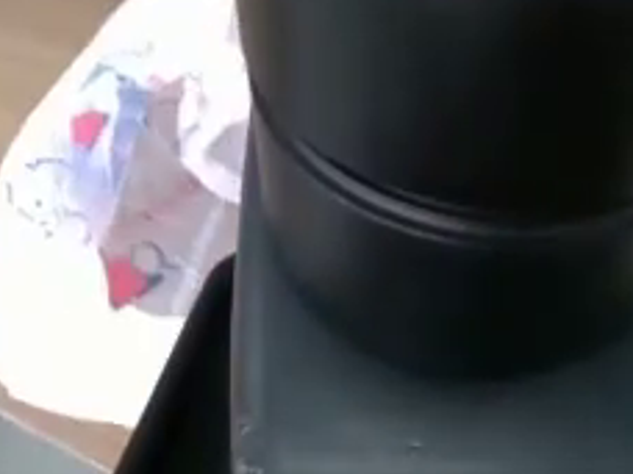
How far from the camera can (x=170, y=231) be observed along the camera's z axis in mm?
609

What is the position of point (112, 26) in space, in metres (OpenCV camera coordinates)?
(-0.130, -0.134, 0.596)

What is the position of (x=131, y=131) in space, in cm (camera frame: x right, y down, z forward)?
(-12.1, -6.9, 60.9)

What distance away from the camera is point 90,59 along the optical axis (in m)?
0.593

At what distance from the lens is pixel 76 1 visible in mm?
728

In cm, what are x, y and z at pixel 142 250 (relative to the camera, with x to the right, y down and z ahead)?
(-11.1, 1.0, 58.7)

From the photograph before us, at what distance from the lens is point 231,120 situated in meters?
0.625

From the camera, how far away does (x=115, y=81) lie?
1.960 ft

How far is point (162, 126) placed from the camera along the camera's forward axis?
0.619 metres

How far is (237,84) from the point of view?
2.052 feet

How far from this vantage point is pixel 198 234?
601mm

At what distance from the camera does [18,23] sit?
0.740 meters
